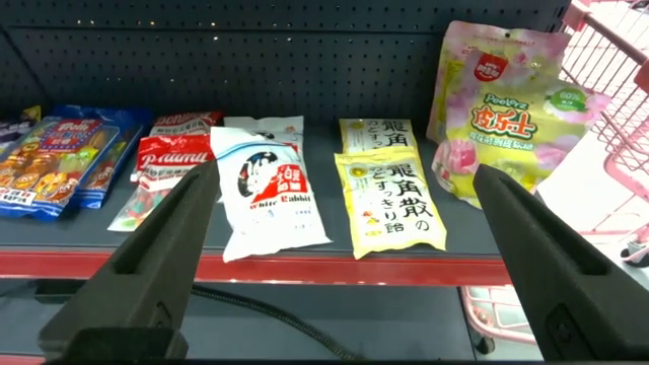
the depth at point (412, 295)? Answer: ~29.3 inches
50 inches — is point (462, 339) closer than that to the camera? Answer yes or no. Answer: Yes
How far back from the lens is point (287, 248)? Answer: ~15.9 inches
